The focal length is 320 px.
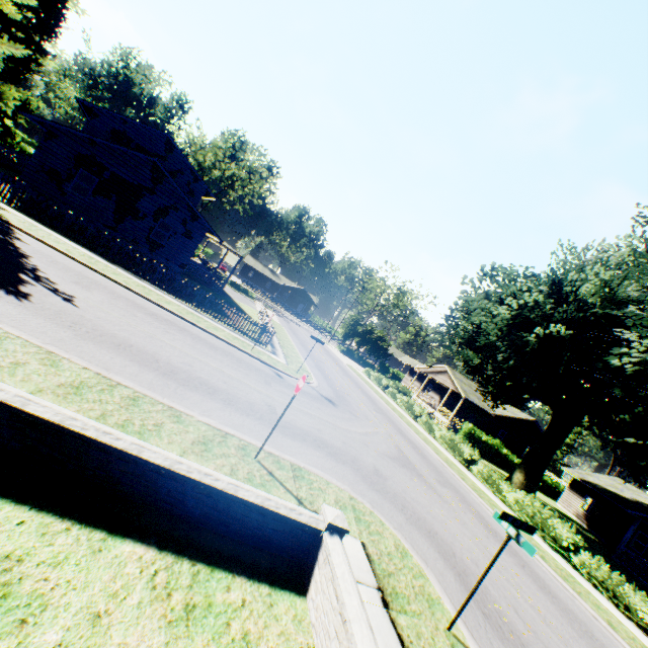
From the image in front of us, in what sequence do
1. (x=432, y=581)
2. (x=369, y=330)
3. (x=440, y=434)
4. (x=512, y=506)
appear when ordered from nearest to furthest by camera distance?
1. (x=432, y=581)
2. (x=512, y=506)
3. (x=440, y=434)
4. (x=369, y=330)

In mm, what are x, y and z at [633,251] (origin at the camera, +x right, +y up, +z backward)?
(21853, 5115, -22891)

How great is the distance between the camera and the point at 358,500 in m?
8.74

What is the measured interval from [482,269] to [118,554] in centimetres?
2622

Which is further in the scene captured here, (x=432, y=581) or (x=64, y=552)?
(x=432, y=581)

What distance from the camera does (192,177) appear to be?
31.7 meters

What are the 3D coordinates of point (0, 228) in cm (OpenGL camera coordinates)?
(-1254, 371, -1255)

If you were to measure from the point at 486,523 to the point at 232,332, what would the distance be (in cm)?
1556

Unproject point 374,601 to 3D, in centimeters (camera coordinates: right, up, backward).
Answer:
(87, -481, -561)

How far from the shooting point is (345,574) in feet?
15.4

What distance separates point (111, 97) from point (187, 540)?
102m

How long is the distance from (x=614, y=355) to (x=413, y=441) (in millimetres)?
12679

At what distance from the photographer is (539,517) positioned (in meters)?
17.0

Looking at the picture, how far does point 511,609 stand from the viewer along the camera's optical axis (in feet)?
27.4

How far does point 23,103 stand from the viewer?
36688mm

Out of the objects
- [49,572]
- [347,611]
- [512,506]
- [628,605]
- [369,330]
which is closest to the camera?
[49,572]

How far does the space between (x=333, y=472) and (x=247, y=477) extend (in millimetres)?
3640

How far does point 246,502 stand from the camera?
199 inches

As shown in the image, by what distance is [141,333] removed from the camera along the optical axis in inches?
432

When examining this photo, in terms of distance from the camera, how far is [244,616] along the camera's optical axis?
4191 mm

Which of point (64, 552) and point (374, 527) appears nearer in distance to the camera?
point (64, 552)

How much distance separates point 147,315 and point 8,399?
9644 mm

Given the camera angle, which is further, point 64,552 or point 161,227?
point 161,227
